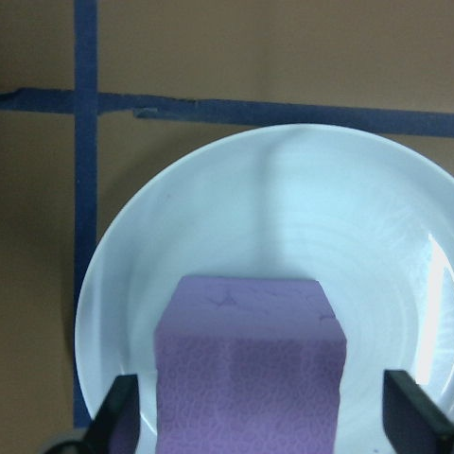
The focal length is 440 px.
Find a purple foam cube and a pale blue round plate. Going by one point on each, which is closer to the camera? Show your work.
Purple foam cube: at (248, 364), depth ≈ 14.5 cm
Pale blue round plate: at (394, 255), depth ≈ 19.3 cm
Comparison: 14.5 < 19.3
Closer to the camera: purple foam cube
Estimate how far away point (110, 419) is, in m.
0.119
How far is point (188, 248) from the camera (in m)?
0.193
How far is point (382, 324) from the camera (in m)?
0.199
